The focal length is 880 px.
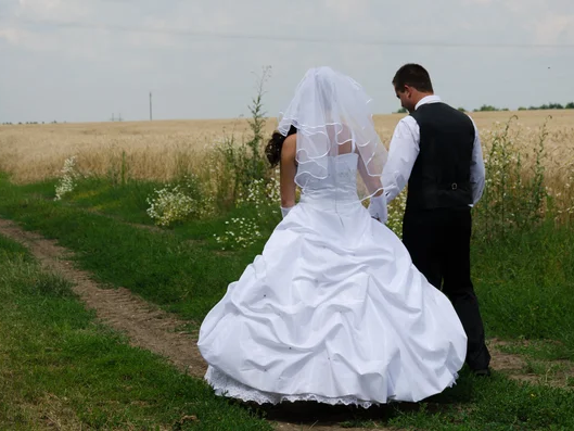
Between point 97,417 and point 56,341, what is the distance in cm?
254

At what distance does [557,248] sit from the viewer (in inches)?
422

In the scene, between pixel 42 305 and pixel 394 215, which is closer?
pixel 42 305

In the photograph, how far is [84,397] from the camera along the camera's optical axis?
636 cm

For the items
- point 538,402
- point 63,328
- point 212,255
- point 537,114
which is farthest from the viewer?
point 537,114

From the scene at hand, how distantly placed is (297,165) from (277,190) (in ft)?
31.6

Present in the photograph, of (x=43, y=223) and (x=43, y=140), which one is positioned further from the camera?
(x=43, y=140)

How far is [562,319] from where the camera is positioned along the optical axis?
28.0ft

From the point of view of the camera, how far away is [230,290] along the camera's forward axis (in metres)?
6.34

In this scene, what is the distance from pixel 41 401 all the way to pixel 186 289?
4795 mm

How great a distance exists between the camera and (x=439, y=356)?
19.8 feet

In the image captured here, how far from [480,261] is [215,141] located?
993 centimetres

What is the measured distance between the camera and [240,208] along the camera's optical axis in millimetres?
16969

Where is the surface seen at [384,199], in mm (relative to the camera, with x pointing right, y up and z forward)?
(757, 126, 6821)

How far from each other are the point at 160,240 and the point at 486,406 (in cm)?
936

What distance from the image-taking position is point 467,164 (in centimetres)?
693

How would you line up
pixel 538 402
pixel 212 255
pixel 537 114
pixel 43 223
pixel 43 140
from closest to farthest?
pixel 538 402
pixel 212 255
pixel 43 223
pixel 43 140
pixel 537 114

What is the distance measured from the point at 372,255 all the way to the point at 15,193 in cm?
2250

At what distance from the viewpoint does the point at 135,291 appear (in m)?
11.6

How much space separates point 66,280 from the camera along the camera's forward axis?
37.3 feet

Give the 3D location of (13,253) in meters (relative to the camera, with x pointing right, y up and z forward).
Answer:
(-4.27, -0.59, 13.83)

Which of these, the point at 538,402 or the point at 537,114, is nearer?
the point at 538,402

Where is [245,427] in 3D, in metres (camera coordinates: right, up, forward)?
(-0.26, -1.34, 5.58)
